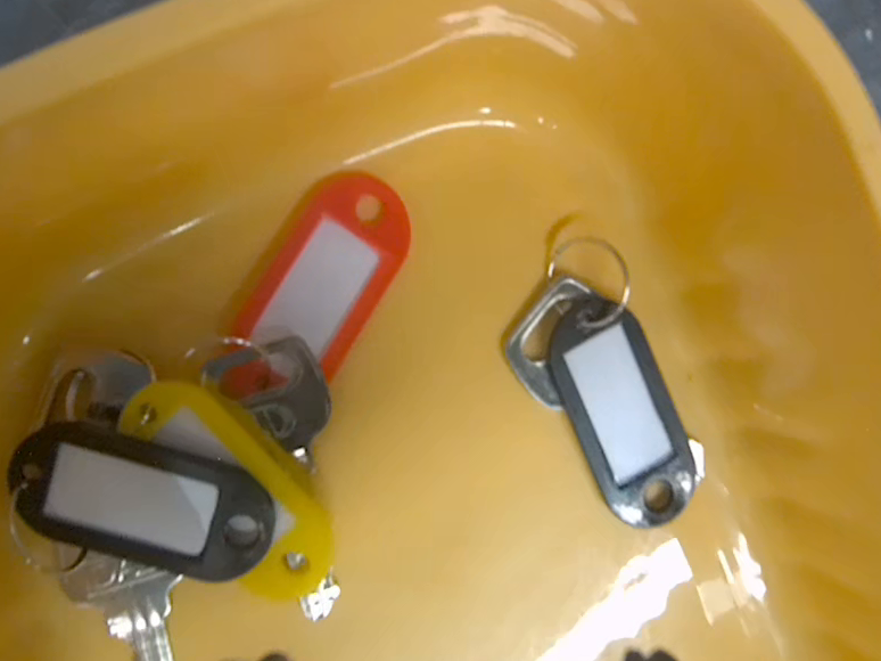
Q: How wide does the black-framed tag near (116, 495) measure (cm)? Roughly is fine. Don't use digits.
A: Two centimetres
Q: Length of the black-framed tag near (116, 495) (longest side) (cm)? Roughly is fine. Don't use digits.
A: Five centimetres
